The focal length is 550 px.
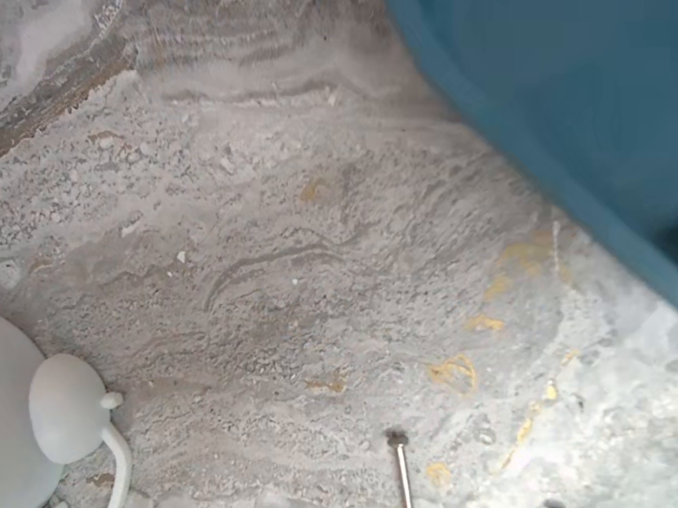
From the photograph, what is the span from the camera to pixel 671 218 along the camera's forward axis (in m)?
0.169

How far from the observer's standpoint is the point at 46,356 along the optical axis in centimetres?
20.2

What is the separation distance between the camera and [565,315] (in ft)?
0.576

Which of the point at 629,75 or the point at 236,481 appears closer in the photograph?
the point at 629,75

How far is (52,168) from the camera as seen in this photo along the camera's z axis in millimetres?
196

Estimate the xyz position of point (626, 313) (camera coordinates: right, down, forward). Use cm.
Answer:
(8.9, 1.8, 17.3)

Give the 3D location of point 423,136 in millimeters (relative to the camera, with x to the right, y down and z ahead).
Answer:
(26, -34, 179)

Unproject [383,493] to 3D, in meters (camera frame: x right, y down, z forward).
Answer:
(0.015, 0.080, 0.187)

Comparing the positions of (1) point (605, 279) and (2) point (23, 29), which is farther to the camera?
(2) point (23, 29)

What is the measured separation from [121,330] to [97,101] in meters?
0.076

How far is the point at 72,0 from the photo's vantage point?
0.192 meters

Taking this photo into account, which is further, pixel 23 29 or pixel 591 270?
pixel 23 29

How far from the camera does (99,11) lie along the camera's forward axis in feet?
0.625

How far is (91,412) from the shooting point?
189 mm

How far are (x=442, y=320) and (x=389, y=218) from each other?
0.036 metres

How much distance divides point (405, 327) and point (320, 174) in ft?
0.181

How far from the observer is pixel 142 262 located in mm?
194

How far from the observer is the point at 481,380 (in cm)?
18.0

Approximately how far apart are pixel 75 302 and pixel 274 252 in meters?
0.078

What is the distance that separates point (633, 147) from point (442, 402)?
93 mm

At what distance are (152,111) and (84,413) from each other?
102mm
